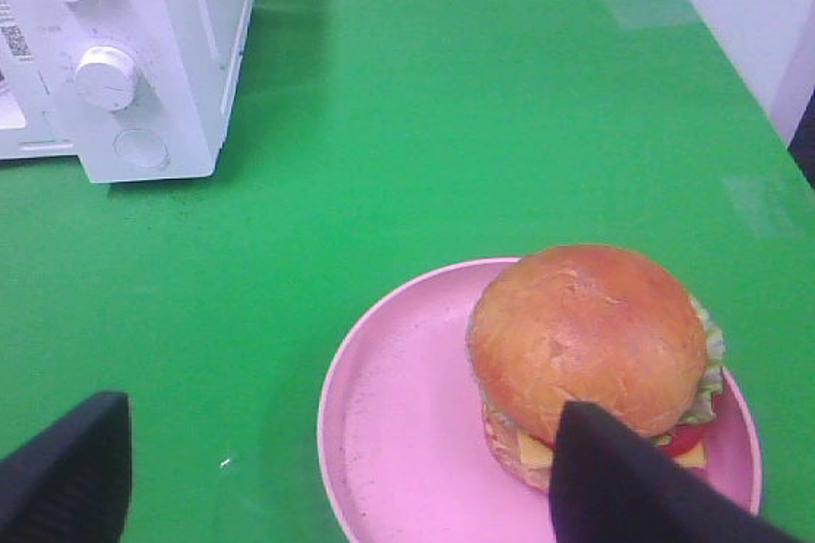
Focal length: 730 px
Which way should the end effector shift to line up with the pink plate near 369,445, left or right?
Right

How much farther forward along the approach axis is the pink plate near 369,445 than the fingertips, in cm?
21.2cm

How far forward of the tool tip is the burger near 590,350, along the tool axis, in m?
0.158m

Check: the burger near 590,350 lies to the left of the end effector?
No

